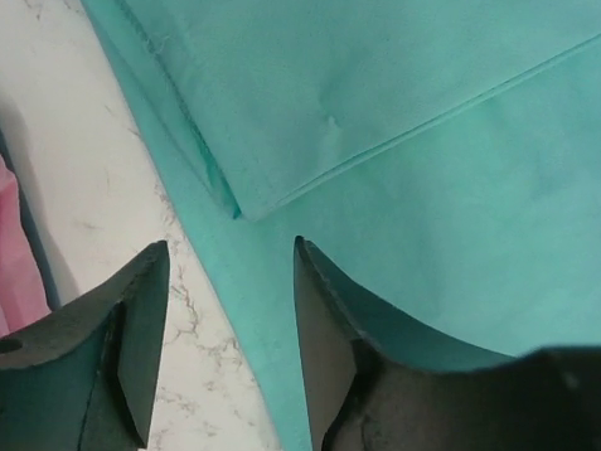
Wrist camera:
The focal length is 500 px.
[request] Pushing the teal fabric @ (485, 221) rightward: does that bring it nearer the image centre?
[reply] no
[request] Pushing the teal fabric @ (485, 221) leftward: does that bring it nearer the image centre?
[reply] yes
